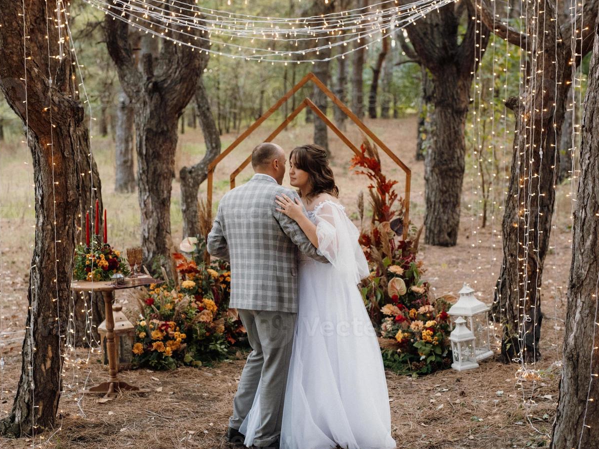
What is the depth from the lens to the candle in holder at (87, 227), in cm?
464.1
